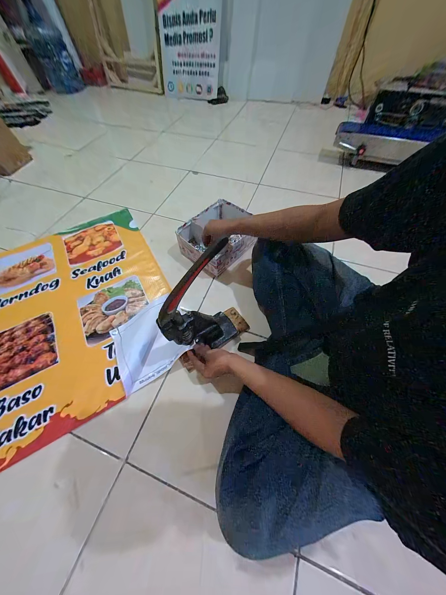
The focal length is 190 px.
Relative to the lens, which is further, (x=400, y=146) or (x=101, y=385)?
(x=400, y=146)

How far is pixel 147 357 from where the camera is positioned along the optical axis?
1.810 feet

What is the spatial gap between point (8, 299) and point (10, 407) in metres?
0.398

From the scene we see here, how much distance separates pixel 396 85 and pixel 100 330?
1.715 metres

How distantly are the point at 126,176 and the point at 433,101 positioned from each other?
1619 mm

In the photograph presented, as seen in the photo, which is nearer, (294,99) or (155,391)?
(155,391)

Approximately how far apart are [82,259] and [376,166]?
149.8 cm

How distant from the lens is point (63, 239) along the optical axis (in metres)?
0.833

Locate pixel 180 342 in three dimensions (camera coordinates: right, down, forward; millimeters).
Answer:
(-103, 108, 458)

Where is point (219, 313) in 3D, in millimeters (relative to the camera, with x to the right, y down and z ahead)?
(-11, 50, 587)

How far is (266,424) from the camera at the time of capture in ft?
1.196

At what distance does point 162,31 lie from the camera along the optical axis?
1697mm

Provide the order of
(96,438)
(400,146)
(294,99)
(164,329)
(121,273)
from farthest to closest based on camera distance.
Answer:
1. (294,99)
2. (400,146)
3. (121,273)
4. (96,438)
5. (164,329)

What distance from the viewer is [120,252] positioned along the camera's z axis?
2.551 ft

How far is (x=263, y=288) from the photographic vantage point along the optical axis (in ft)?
1.889

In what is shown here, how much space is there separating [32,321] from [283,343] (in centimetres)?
80.3

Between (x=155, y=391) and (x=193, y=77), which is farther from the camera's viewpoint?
(x=193, y=77)

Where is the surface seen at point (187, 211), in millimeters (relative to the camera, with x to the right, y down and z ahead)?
(-251, -602, 1322)

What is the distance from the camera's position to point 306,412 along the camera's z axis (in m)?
0.334

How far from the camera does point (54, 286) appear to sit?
71.3 centimetres

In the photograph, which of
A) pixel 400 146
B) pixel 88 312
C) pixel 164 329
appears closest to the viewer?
pixel 164 329

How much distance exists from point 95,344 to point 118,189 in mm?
1152

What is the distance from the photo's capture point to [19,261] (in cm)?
78.8
